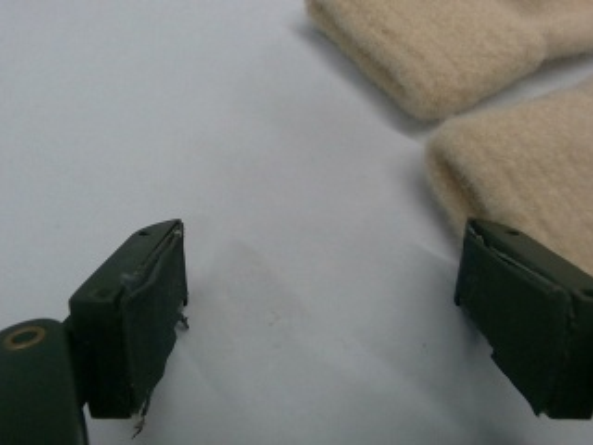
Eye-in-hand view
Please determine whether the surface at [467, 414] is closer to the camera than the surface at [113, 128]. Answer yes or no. yes
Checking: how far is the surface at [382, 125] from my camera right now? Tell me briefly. The surface at [382, 125] sits 13.7 centimetres from the camera.
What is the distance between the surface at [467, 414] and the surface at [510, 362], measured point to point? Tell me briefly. Going straight from the surface at [467, 414] to the surface at [510, 362] covers 2.5 centimetres.
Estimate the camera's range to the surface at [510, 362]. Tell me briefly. Measured from the camera, the surface at [510, 362] is 7.4 centimetres away.
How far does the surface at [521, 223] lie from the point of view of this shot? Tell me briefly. The distance from the camera to the surface at [521, 223] is 10.1 centimetres.
